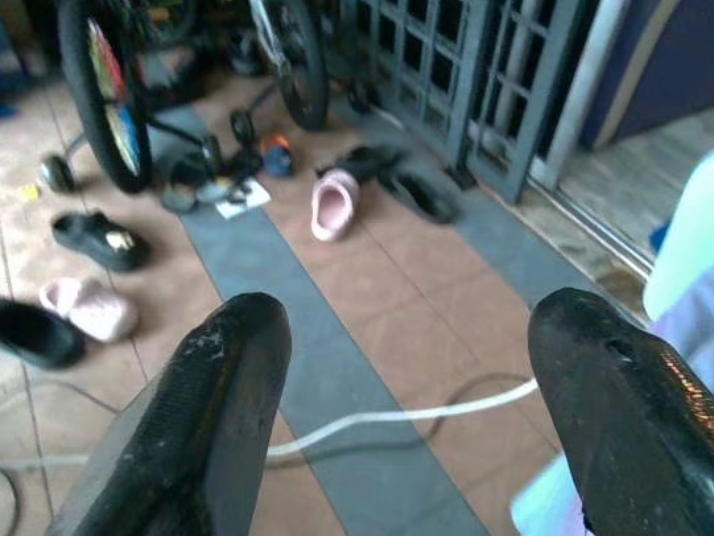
camera proximity the spot at pixel (159, 273) vs the spot at pixel (147, 424):
The spot at pixel (147, 424).
depth to the spot at pixel (141, 259):
44.2 inches.
the spot at pixel (210, 339) distance from viewpoint:
3.0 inches.
further back: the spot at pixel (631, 244) or the spot at pixel (597, 362):
The spot at pixel (631, 244).
camera range to the spot at pixel (506, 490):
32.6 inches.
